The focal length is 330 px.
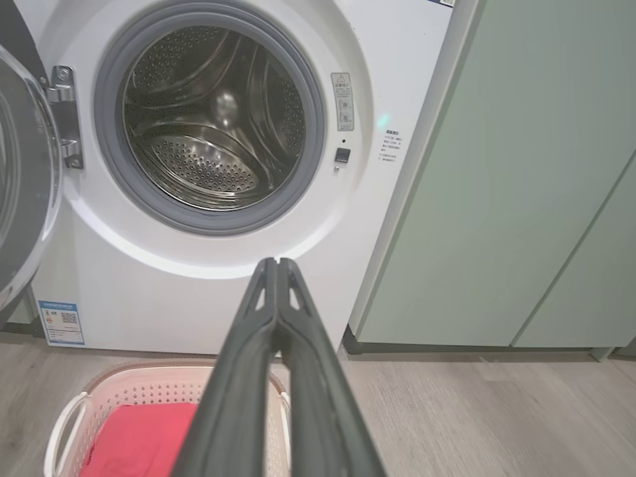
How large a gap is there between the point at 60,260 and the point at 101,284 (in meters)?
0.078

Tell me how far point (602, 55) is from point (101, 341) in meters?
1.015

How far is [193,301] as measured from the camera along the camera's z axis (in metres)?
0.603

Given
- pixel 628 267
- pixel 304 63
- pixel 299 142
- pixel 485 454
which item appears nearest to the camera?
pixel 304 63

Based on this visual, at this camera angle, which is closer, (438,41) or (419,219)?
(438,41)

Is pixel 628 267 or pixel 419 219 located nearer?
pixel 419 219

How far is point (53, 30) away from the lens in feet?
1.170

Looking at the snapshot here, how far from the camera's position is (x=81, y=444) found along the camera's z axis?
40.4cm

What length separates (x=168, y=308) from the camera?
0.604 meters

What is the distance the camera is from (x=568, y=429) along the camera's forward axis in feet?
2.563

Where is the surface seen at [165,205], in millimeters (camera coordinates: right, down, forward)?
(-254, -55, 523)

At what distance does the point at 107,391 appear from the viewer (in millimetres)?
461

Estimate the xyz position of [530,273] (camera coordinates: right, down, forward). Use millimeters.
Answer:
(455, 76, 739)

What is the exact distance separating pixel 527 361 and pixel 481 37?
890 millimetres

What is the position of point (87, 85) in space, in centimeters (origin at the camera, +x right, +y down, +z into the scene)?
(-31.3, -20.8, 40.3)

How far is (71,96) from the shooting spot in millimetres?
398

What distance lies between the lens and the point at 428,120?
518 millimetres

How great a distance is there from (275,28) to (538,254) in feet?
2.191

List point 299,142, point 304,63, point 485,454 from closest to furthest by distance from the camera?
point 304,63
point 299,142
point 485,454

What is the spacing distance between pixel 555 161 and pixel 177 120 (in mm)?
771

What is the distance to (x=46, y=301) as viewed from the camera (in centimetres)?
55.0

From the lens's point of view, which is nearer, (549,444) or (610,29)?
(610,29)

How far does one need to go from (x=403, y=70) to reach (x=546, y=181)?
0.359 m
